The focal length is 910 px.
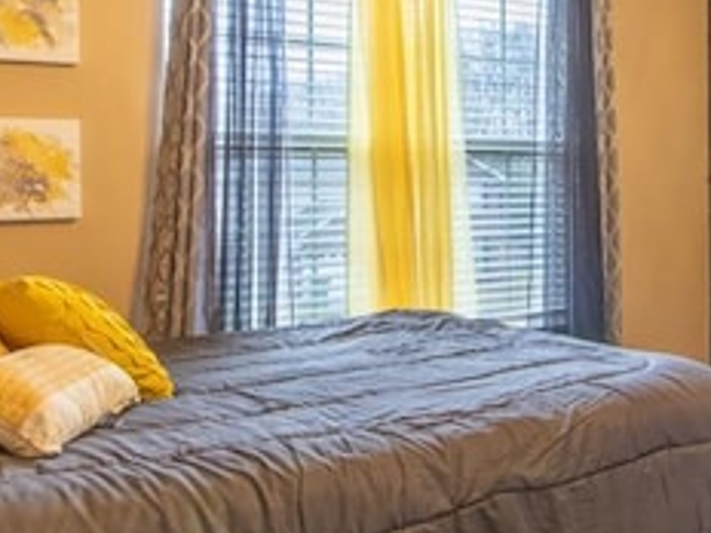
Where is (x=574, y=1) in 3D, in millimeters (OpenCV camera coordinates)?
(978, -1178, 3881)

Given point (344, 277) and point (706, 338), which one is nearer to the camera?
point (344, 277)

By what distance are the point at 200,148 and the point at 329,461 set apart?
71.2 inches

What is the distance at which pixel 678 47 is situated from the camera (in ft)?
14.1

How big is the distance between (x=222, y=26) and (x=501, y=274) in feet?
5.04

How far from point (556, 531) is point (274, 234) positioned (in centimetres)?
187

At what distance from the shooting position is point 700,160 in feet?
14.5

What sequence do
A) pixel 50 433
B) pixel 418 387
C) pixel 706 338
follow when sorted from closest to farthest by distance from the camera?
pixel 50 433 < pixel 418 387 < pixel 706 338

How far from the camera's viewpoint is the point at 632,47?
419 centimetres

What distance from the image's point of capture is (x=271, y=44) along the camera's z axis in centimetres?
334

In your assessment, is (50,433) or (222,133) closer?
(50,433)

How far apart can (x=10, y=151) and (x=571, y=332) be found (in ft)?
7.60

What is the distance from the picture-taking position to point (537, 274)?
3936mm

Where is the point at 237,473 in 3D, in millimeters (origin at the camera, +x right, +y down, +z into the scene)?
(-182, 334, 1566)

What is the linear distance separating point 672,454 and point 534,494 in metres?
0.37

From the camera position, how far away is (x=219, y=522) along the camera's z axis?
1.49 metres

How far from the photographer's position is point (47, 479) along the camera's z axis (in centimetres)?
153

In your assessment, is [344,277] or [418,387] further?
[344,277]

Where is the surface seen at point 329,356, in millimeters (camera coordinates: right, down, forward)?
(-57, 243, 2586)

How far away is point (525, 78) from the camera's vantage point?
3.88 m

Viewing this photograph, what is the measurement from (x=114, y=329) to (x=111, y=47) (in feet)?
4.35

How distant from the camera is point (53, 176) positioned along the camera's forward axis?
3.14m

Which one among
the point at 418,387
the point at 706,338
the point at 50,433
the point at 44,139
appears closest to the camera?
the point at 50,433
